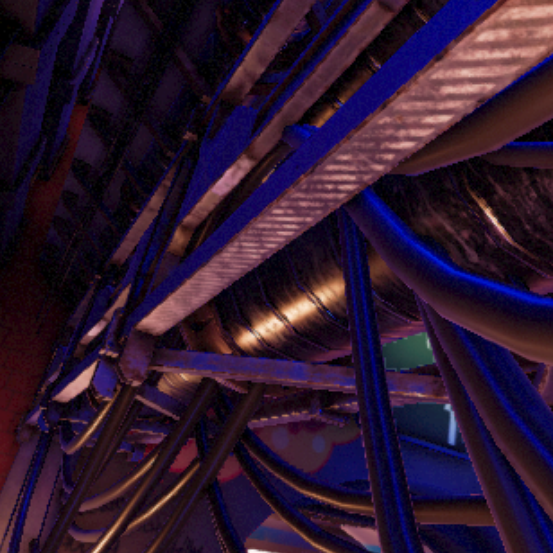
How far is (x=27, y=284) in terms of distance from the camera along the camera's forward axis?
1705cm

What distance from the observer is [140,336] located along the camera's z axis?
4233mm

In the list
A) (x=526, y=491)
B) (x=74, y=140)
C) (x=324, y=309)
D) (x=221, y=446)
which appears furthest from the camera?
(x=74, y=140)

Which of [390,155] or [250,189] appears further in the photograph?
[250,189]

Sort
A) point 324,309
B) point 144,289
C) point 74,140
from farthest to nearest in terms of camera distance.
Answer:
point 74,140 > point 144,289 > point 324,309

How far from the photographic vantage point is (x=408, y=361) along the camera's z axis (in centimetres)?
1858

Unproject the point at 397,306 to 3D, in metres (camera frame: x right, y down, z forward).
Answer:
(0.69, 0.16, 3.15)

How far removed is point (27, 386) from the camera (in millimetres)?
16404

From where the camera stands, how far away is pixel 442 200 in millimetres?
2414

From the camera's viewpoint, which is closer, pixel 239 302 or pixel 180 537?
pixel 239 302

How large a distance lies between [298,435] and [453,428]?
535cm

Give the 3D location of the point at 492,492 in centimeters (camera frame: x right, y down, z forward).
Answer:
(74, 73, 194)

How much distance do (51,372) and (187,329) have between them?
28.2 ft

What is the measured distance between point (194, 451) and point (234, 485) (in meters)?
1.42

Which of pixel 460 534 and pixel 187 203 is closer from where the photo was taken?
pixel 187 203

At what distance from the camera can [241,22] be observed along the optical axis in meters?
5.94

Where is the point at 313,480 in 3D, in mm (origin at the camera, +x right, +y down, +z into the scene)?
(279, 1395, 4083)

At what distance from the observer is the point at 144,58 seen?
8192 millimetres

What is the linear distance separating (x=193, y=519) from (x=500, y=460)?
14609mm

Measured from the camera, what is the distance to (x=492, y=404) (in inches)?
70.6

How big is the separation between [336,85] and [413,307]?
1.81m

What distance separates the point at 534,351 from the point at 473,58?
71 centimetres

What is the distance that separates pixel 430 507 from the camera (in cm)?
289
